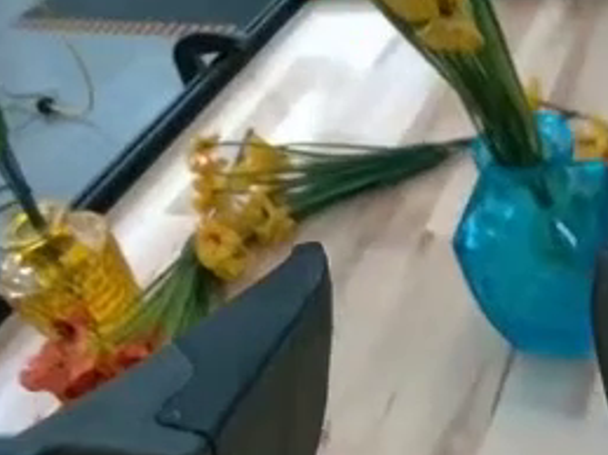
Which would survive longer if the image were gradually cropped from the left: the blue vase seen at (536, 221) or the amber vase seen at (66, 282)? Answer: the blue vase
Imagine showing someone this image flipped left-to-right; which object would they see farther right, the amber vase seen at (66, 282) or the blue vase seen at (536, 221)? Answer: the amber vase
